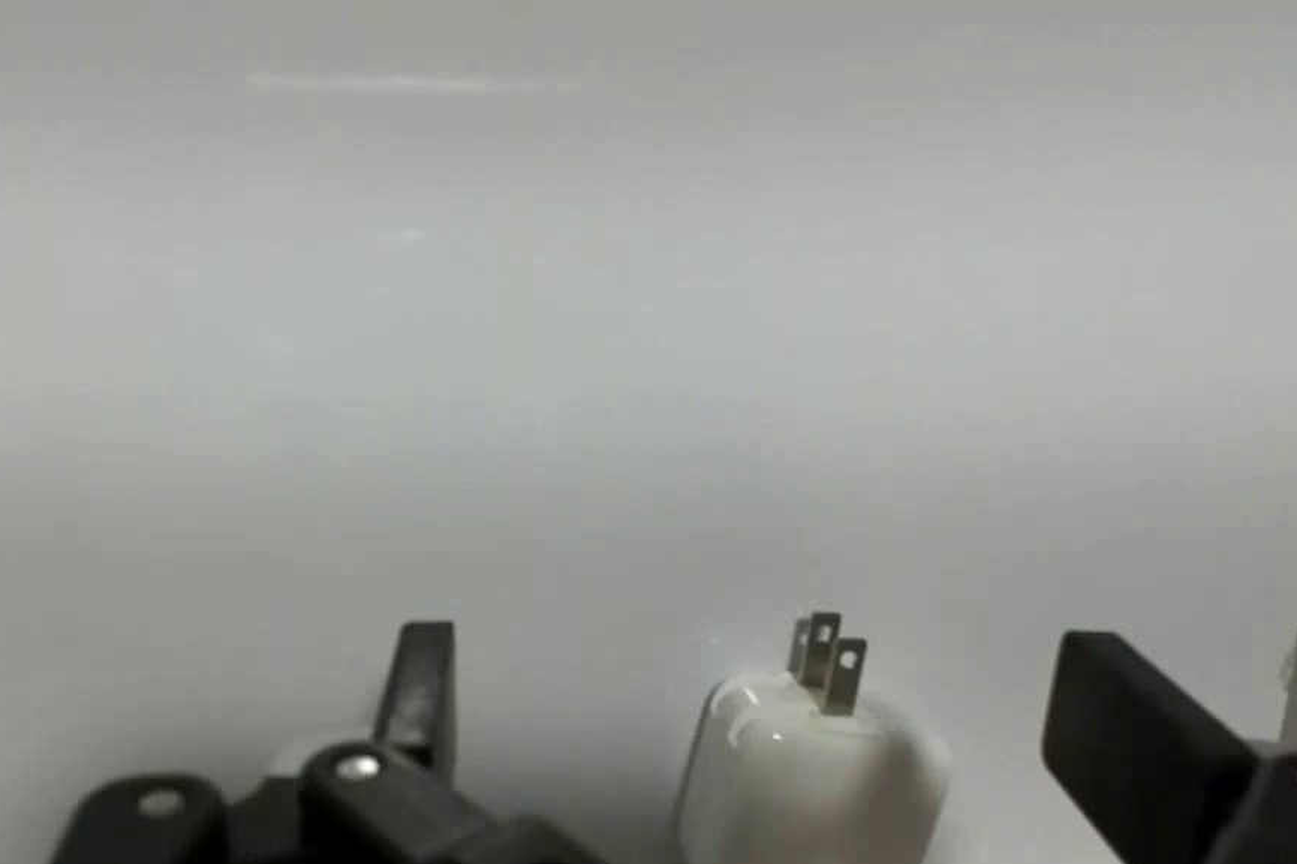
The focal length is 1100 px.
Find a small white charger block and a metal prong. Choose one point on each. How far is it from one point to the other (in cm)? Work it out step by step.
Small white charger block: pixel (813, 773), depth ≈ 23.3 cm
Metal prong: pixel (846, 664), depth ≈ 23.7 cm
Difference across the image ≈ 2.4 cm
Depth difference = 23.7 − 23.3 = 0.4 cm
Total distance = √(difference across the image² + depth difference²) = √(2.4² + 0.4²) = 2.4 cm
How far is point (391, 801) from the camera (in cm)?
10.9
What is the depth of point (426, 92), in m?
0.193
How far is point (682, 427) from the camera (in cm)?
22.1
